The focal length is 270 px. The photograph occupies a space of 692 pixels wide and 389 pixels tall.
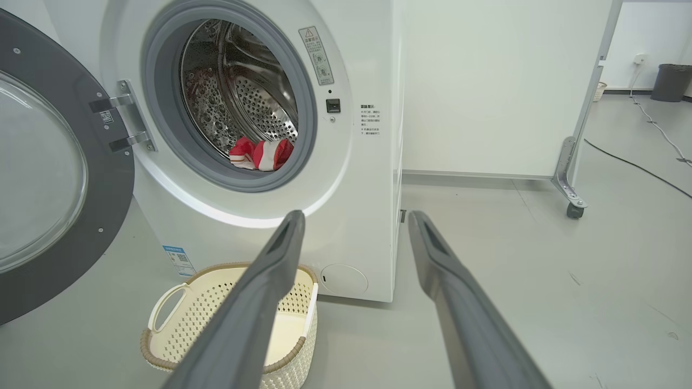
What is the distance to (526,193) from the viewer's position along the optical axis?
994mm

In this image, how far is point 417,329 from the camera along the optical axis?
0.561 m

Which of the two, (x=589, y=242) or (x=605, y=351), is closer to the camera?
(x=605, y=351)

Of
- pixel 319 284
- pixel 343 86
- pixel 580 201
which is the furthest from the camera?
pixel 580 201

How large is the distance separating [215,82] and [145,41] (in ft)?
1.079

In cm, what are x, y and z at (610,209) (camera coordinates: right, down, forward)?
(91.2, 5.9, 87.2)

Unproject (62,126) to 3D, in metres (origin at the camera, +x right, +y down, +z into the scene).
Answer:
(-0.421, -0.098, 0.379)

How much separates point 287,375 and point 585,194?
1167 millimetres

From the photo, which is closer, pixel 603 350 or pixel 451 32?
pixel 603 350

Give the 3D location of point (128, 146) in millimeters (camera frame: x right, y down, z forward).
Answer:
(-391, -84, 475)

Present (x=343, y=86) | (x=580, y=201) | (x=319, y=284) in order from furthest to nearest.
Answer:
1. (x=580, y=201)
2. (x=319, y=284)
3. (x=343, y=86)

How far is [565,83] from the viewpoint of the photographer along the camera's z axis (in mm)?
784

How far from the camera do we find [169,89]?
485mm

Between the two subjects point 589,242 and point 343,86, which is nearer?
point 343,86

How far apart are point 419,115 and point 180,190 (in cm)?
77.2

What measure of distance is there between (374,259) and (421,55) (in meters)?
0.674

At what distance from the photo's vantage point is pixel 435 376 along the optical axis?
0.480 metres

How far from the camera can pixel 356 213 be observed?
477 mm

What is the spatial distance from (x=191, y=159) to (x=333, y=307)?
0.443 m

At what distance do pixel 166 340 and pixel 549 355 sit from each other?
717mm

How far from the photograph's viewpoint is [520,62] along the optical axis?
0.784 metres

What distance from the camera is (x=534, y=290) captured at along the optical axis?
62.8 cm

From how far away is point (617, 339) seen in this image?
507 mm
